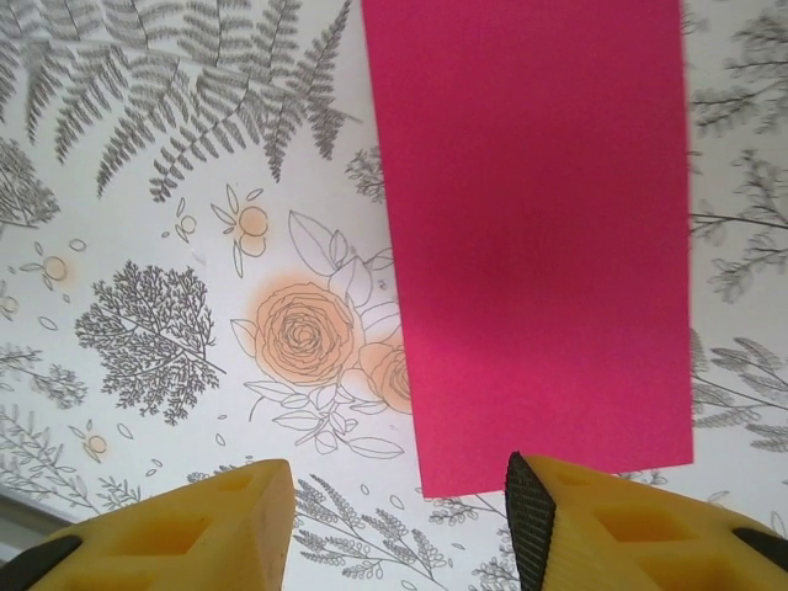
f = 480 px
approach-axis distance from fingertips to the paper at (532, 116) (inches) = 3.6
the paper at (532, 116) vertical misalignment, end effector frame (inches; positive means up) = 2.3
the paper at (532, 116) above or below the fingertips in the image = above
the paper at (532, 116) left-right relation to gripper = right
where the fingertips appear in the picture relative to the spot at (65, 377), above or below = below
